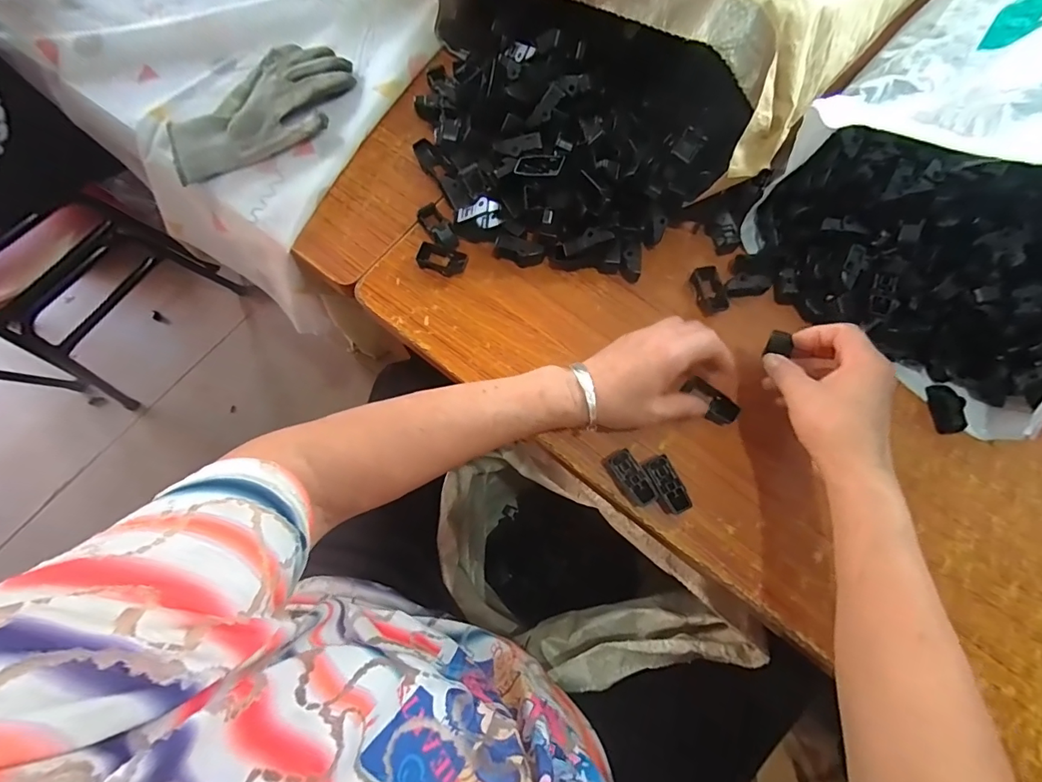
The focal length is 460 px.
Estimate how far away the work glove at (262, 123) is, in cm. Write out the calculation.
Opposite edges: (181, 183), (352, 63)
True size ~ 23.0 cm
Apparent size = sqrt((352 - 181)**2 + (183 - 63)**2) = 209 px
Depth = focal length * true size / apparent size = 460 * 23.0 / 209 = 50.6 cm
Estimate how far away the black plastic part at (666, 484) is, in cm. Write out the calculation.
Opposite edges: (654, 456), (679, 514)
True size ~ 5.6 cm
Apparent size = sqrt((679 - 654)**2 + (514 - 456)**2) = 63 px
Depth = focal length * true size / apparent size = 460 * 5.6 / 63 = 40.9 cm
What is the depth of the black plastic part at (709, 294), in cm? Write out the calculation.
Opposite edges: (700, 267), (717, 313)
True size ~ 4.9 cm
Apparent size = sqrt((717 - 700)**2 + (313 - 267)**2) = 49 px
Depth = focal length * true size / apparent size = 460 * 4.9 / 49 = 46.0 cm
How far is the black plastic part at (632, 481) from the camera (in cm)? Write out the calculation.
Opposite edges: (611, 452), (649, 504)
True size ~ 5.7 cm
Apparent size = sqrt((649 - 611)**2 + (504 - 452)**2) = 64 px
Depth = focal length * true size / apparent size = 460 * 5.7 / 64 = 41.0 cm
